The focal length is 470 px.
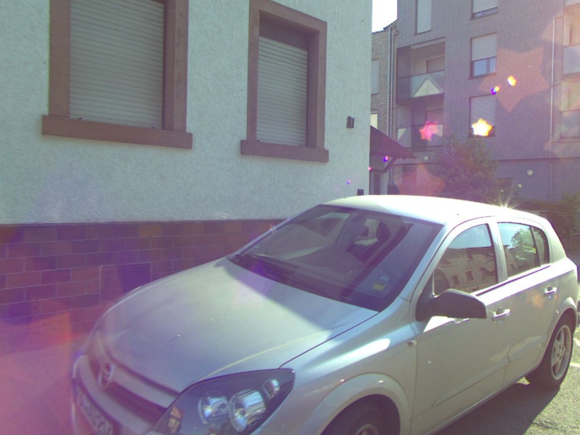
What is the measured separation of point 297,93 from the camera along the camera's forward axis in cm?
631

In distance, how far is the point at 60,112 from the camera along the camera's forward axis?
4202 millimetres

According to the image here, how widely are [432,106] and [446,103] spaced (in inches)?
111

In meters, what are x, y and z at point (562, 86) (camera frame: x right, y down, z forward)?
(11.97, -5.55, 20.18)

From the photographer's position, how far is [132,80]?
480cm

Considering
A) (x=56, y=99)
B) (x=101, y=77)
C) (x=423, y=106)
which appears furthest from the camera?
(x=423, y=106)

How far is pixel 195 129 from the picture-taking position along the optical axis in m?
5.16

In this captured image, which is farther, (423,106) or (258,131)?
(423,106)

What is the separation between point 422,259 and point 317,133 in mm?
2578

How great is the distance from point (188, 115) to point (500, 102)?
20845mm

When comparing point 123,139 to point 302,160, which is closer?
point 123,139

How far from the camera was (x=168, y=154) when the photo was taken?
4955mm

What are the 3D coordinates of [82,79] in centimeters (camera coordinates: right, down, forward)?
(-196, -126, 448)

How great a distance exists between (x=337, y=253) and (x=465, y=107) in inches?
864

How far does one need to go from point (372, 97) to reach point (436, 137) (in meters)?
19.0

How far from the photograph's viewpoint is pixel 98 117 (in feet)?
15.1

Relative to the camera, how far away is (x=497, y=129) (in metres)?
22.3

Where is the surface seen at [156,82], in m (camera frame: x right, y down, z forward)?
(-1.40, -1.37, 4.95)

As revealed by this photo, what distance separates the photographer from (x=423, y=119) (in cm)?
2753

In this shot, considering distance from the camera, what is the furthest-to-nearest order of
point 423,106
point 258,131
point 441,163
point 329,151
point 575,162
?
point 423,106
point 575,162
point 441,163
point 329,151
point 258,131

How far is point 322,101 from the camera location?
640cm

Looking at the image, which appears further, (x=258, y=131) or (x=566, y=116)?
(x=566, y=116)

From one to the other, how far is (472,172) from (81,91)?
13.1 metres
